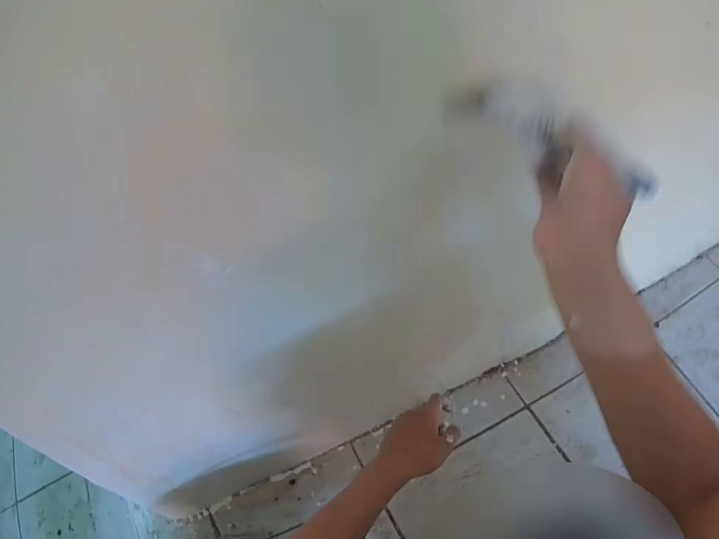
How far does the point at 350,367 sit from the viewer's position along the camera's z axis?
617 mm

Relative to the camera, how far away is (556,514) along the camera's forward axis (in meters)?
0.462

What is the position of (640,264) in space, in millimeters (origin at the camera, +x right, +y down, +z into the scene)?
(564, -19, 781)

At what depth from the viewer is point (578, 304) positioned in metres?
0.266

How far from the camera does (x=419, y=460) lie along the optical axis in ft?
1.421

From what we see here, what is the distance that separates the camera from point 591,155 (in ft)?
0.879

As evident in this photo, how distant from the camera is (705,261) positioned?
33.44 inches

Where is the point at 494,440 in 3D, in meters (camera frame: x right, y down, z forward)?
(0.226, 0.300, 0.715)

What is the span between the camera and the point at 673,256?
0.802 metres

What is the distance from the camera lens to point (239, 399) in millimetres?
567

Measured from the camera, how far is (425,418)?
1.650ft
